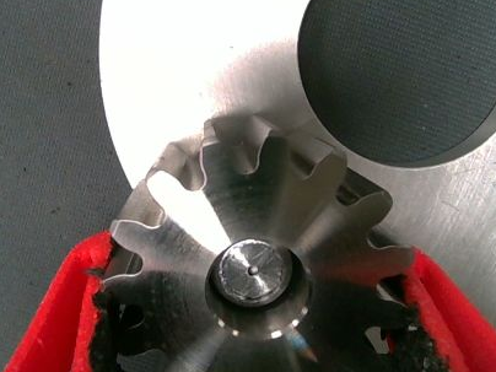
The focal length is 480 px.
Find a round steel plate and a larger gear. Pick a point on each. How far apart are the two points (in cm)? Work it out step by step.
Round steel plate: pixel (194, 39), depth ≈ 10.7 cm
Larger gear: pixel (258, 289), depth ≈ 7.7 cm
Gap across the image ≈ 4.7 cm
Depth gap = 10.7 - 7.7 = 3.0 cm
Distance = √(gap across the image² + depth gap²) = √(4.7² + 3.0²) = 5.6 cm
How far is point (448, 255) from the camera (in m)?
0.11
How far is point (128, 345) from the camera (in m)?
0.08
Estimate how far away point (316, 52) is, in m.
0.11
